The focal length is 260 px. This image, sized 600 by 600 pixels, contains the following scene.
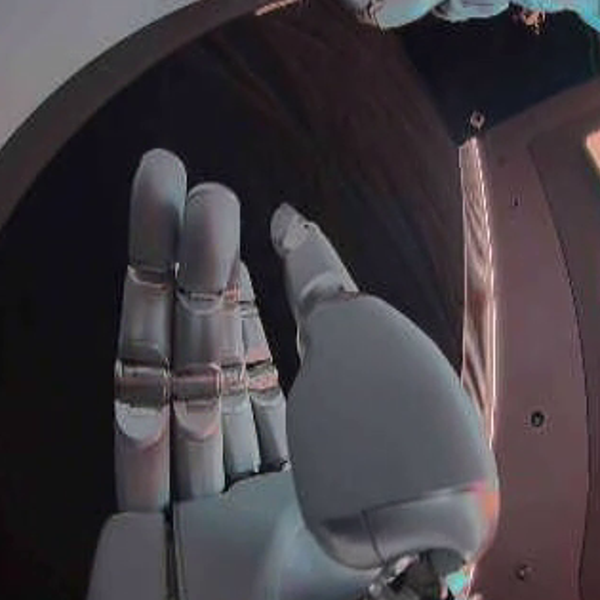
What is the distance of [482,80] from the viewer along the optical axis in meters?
2.02

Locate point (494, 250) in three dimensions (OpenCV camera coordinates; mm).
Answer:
(1703, -374, 1863)

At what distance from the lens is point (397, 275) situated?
115.1cm

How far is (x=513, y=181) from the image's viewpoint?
1.85m

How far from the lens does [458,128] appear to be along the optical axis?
257.8 centimetres

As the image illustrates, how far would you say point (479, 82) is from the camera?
81.00 inches

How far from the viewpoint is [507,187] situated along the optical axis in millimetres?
1903

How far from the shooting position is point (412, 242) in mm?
1313

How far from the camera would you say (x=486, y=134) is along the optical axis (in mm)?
2334

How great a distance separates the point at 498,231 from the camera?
1.88 meters

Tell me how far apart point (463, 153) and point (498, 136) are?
19.56 inches

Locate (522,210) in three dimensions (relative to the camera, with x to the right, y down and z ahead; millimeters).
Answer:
(1932, -659, 1690)

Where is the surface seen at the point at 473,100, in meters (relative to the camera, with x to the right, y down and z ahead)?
(1.966, -1.875, 2.228)
